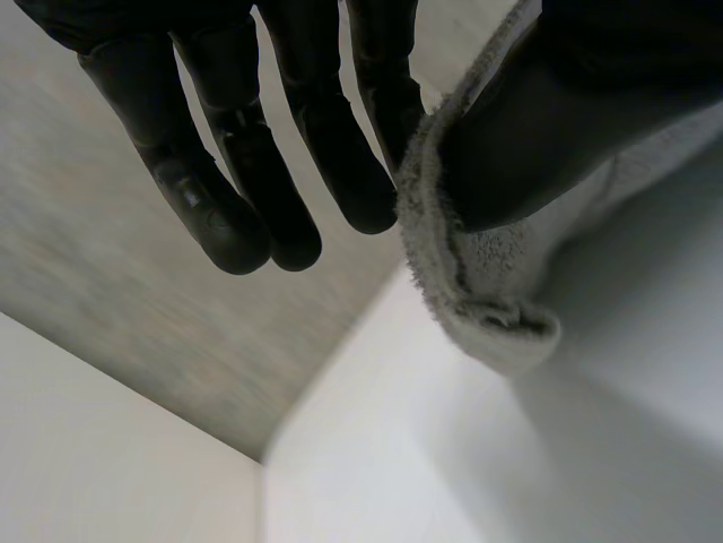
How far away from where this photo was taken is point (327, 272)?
2.046 feet

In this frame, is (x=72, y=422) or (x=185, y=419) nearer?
(x=72, y=422)

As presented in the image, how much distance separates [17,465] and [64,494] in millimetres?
48

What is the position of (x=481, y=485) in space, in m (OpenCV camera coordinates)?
(0.071, 0.125, 0.262)

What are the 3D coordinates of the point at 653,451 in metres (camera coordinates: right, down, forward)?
(0.126, 0.077, 0.190)

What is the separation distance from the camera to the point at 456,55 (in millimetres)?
622

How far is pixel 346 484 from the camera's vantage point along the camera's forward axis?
392 millimetres

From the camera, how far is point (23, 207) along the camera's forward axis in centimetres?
53.7

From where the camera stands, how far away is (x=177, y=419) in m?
0.593

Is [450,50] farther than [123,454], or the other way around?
[450,50]

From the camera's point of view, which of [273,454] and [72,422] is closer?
[72,422]

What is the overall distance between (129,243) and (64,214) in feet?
0.267

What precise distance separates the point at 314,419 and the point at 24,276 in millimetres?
404

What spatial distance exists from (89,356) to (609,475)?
1.970 ft

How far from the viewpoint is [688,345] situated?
203mm

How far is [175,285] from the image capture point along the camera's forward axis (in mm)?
585

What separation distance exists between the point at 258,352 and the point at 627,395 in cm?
49.1

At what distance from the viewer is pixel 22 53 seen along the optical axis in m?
0.513

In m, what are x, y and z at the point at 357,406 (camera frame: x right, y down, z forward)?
(-0.006, 0.141, 0.476)

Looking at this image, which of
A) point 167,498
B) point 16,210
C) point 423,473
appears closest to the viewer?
point 423,473

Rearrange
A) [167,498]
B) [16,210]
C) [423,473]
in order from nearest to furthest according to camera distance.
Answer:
[423,473], [167,498], [16,210]

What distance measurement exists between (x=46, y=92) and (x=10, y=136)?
0.222 ft

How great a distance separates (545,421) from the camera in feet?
0.823
